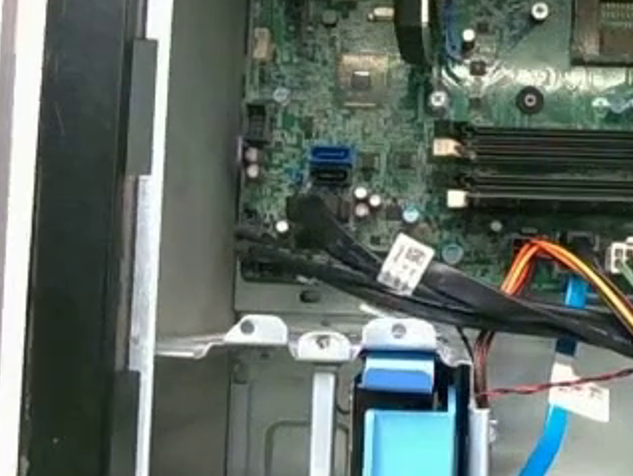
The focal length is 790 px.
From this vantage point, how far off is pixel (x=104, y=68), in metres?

Roughly 0.185 m.

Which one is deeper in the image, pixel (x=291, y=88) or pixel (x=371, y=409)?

Pixel (x=291, y=88).

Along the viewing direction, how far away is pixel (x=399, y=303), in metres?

Roughly 0.268 m.

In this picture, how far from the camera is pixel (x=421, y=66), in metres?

Roughly 0.333 m.

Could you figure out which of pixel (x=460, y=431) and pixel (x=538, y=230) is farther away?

Pixel (x=538, y=230).

